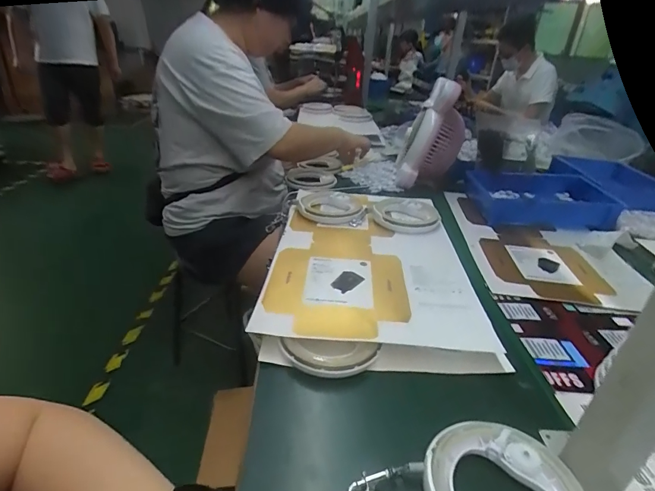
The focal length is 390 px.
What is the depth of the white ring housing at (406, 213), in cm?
77.9
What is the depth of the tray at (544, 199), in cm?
94.3
